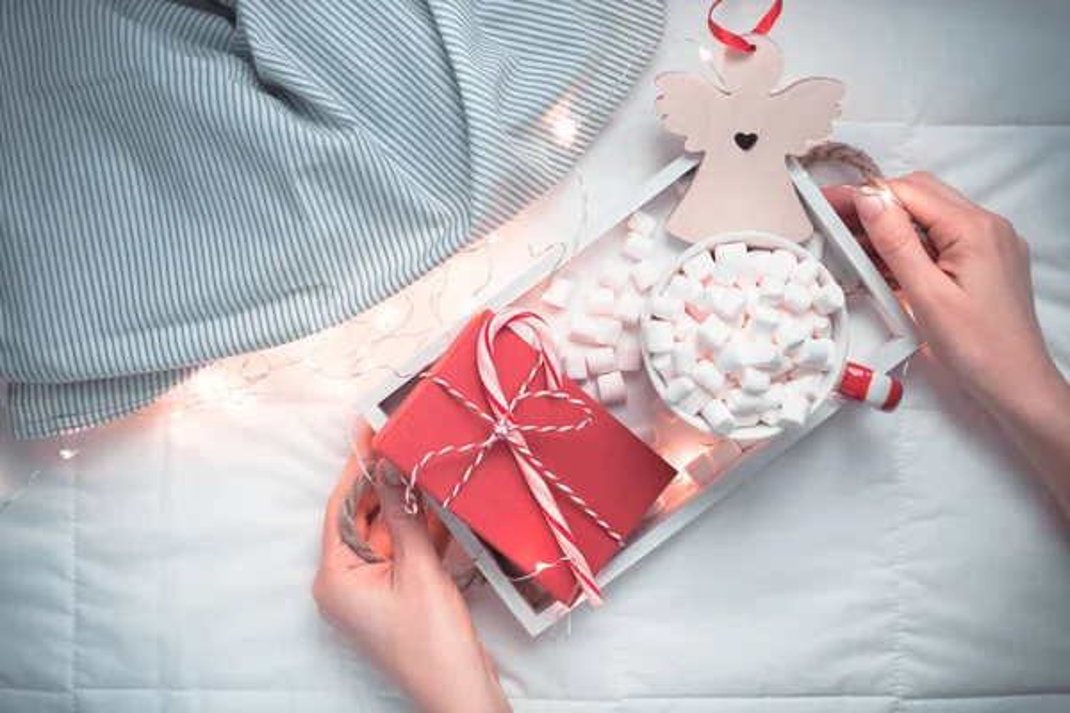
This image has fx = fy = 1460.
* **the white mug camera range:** 69.6 centimetres
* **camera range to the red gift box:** 71.4 centimetres
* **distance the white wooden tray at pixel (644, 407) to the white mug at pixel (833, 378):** 11.0 centimetres
